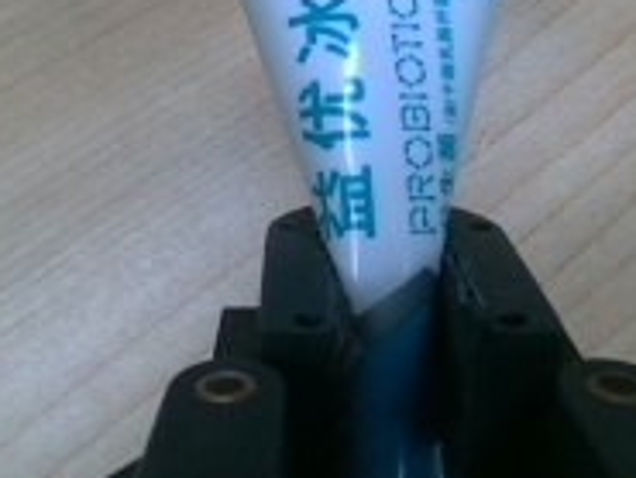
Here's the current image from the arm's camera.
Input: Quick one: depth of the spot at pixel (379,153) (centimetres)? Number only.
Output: 8.3
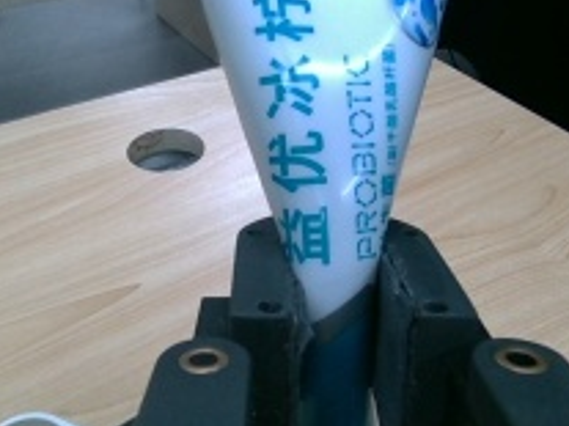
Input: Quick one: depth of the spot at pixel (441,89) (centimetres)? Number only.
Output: 45.9
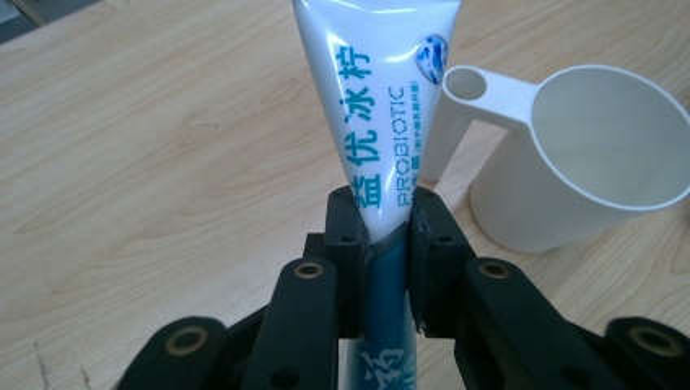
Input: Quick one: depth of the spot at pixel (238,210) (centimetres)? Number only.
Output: 24.8
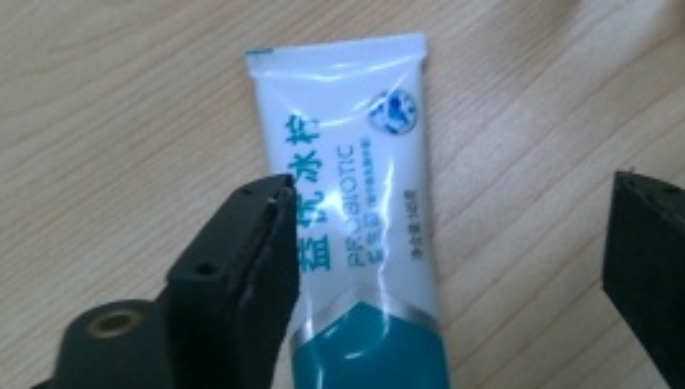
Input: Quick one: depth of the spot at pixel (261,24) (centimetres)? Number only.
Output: 15.8
